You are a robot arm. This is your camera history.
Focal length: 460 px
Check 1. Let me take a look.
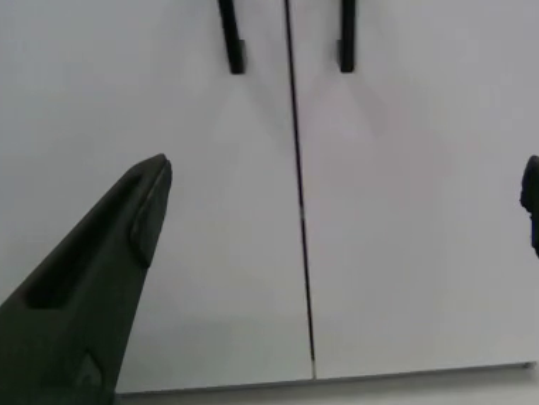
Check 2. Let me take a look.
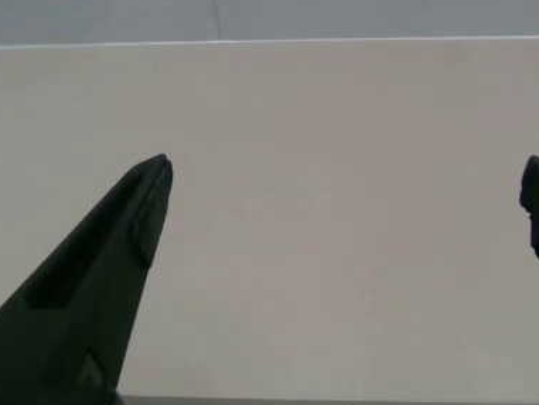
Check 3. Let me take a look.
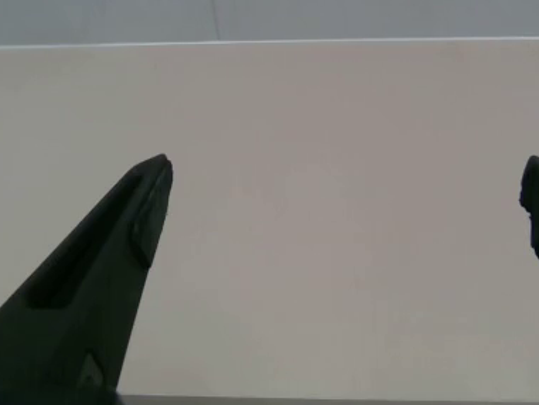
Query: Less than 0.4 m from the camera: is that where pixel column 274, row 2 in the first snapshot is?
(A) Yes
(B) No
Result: A
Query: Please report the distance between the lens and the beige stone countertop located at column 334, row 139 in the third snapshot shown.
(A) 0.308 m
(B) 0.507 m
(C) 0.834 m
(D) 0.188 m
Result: B
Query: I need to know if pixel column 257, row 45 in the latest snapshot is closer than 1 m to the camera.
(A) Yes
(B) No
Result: A
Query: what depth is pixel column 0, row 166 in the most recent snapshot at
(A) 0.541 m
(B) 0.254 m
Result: A
